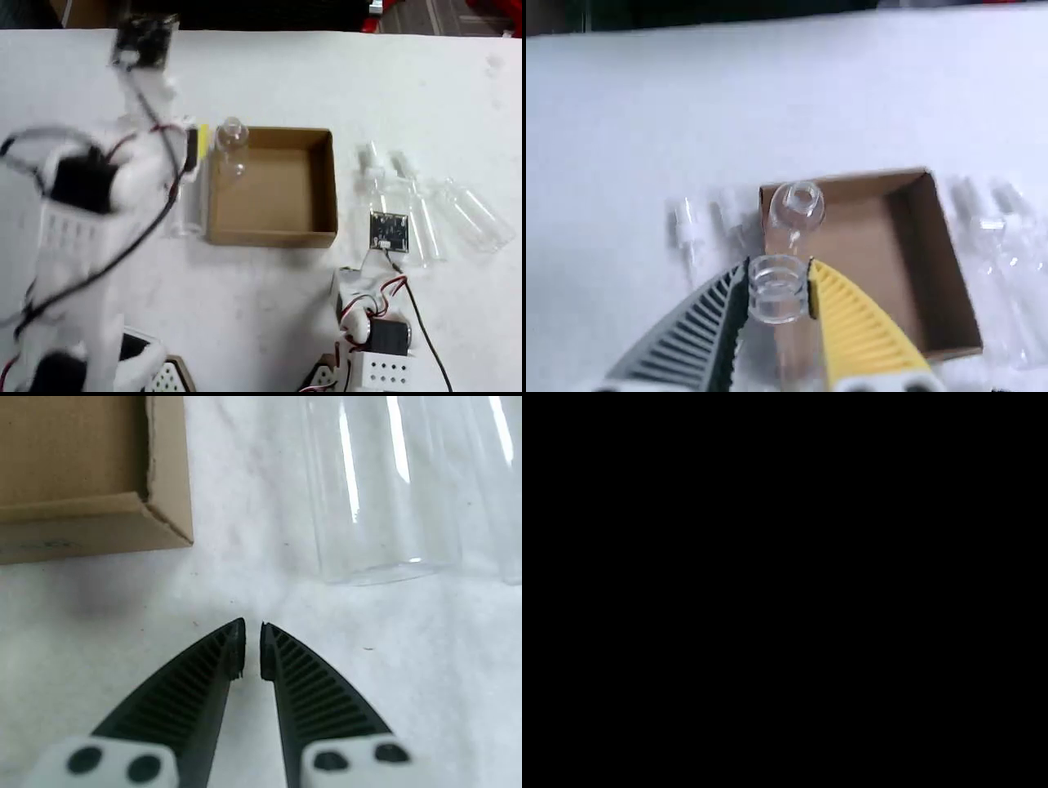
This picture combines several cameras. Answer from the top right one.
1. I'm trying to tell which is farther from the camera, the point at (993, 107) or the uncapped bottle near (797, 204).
The point at (993, 107)
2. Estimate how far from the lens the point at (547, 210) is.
0.333 m
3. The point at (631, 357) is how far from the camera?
0.083 m
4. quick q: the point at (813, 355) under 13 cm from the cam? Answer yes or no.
No
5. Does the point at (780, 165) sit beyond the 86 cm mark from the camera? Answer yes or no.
No
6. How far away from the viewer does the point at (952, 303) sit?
0.305 m
